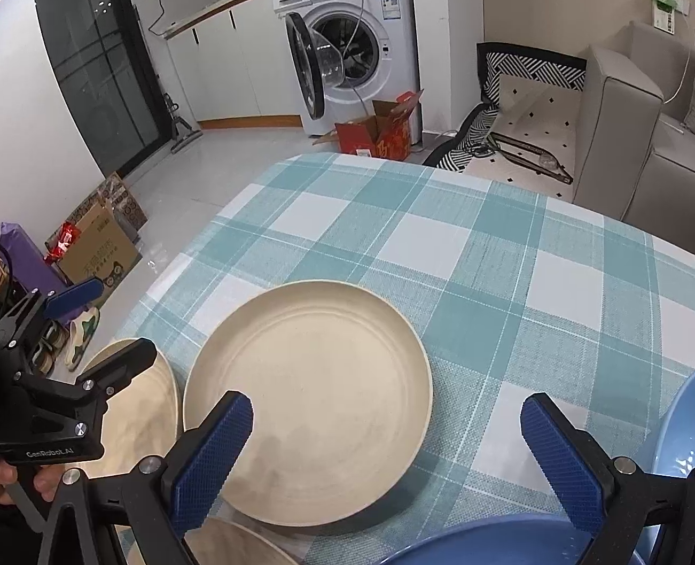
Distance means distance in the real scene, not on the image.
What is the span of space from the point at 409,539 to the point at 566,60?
66.97 inches

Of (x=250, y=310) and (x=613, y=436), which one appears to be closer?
(x=613, y=436)

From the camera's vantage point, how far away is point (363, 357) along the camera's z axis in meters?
0.25

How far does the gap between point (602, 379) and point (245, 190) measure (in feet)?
1.58

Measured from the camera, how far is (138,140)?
1.78 m

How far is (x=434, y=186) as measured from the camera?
370 mm

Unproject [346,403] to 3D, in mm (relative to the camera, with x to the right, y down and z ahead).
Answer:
(-2, 87, 227)

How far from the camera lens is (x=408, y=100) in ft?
3.22

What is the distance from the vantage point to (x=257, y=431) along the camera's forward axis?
0.22m

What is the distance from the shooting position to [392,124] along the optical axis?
107.8 centimetres

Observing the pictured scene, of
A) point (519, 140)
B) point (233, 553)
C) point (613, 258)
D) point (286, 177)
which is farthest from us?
point (519, 140)

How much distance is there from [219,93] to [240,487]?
2.20 metres

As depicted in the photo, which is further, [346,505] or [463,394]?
[463,394]

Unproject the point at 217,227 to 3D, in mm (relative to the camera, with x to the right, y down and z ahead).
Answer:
(-172, -73, 405)

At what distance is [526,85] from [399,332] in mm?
1589

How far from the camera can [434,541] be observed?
104 mm

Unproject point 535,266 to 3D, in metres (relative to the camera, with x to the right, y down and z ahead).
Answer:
(0.173, -0.017, 0.269)

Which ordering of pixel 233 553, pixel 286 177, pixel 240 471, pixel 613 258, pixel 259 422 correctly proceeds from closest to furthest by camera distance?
pixel 233 553
pixel 240 471
pixel 259 422
pixel 613 258
pixel 286 177

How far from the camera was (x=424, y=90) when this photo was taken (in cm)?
108.1

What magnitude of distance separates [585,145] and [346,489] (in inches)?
43.27

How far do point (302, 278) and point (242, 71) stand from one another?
1.79 m

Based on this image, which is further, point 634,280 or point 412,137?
point 412,137

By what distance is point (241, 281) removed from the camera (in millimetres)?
330
